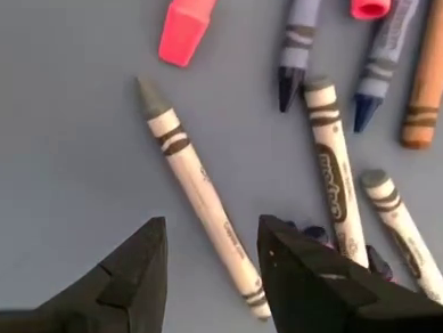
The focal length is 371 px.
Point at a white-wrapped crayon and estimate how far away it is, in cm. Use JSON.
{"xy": [194, 188], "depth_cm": 10.9}
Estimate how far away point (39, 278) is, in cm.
11.4
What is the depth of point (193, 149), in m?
0.107
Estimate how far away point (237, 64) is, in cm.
10.8
